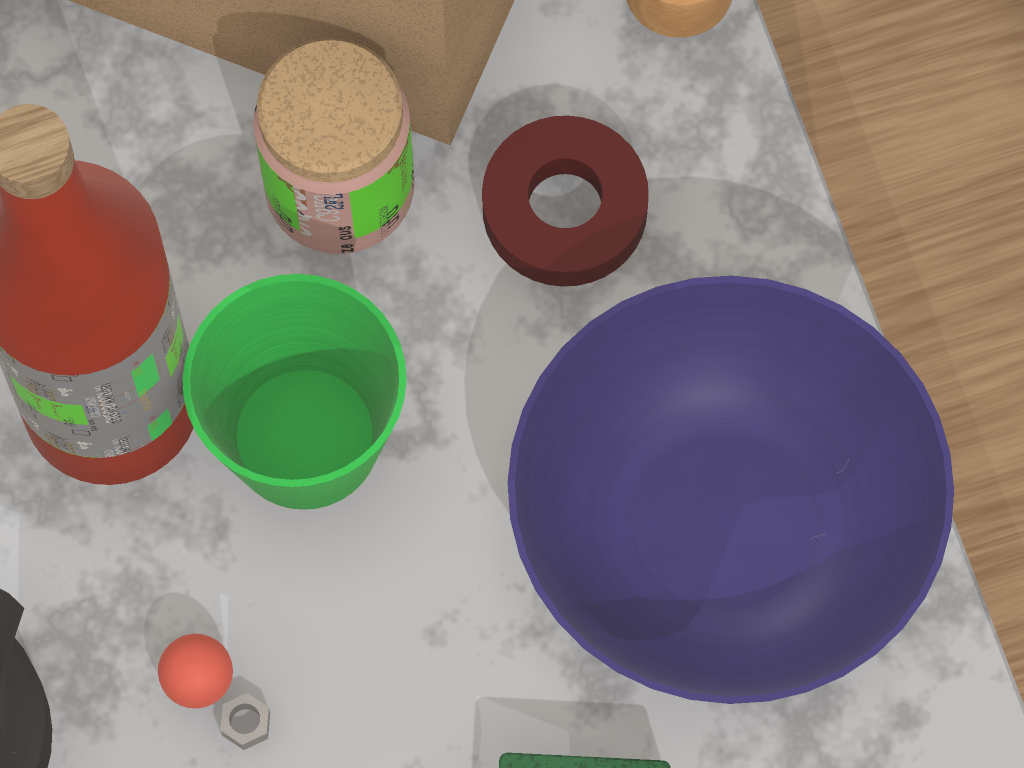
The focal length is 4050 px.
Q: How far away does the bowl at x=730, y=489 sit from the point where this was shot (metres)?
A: 1.71 m
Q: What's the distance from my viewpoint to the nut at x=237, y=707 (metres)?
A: 1.68 m
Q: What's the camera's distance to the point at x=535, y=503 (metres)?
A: 1.67 m
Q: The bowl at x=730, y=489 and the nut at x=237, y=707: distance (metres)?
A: 0.23 m
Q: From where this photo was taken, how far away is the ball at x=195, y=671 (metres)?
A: 1.66 m
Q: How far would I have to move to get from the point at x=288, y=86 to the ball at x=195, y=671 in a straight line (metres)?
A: 0.24 m
